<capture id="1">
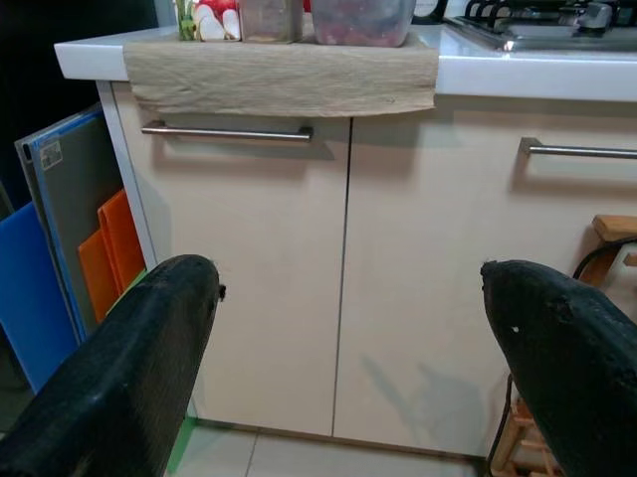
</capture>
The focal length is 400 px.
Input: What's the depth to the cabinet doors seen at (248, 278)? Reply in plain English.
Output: The estimated depth of the cabinet doors seen at (248, 278) from the camera is 565 mm.
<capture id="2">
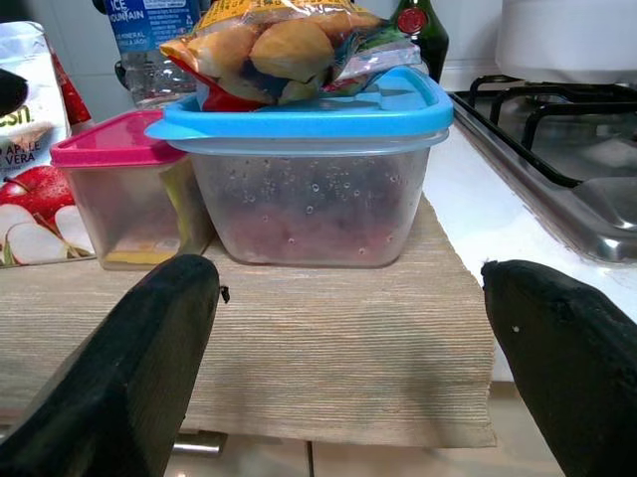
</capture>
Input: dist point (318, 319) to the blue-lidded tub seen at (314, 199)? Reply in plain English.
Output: The direct distance between point (318, 319) and the blue-lidded tub seen at (314, 199) works out to 51 mm.
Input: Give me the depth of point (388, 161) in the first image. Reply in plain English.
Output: Along the camera's viewing axis, point (388, 161) in the first image is 451 mm out.
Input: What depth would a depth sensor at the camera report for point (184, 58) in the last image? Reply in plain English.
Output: The camera is separated from point (184, 58) in the last image by 157 mm.
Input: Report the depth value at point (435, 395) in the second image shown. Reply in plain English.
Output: Point (435, 395) in the second image shown has a depth from the camera of 165 mm.
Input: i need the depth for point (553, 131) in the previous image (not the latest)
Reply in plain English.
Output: The camera's distance to point (553, 131) in the previous image (not the latest) comes out to 411 mm.
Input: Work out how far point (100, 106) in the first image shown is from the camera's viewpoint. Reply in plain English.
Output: From the lens, point (100, 106) in the first image shown is about 496 mm away.
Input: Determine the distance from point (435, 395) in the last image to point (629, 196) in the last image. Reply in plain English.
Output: The estimated distance from point (629, 196) in the last image to point (435, 395) in the last image is 170 mm.
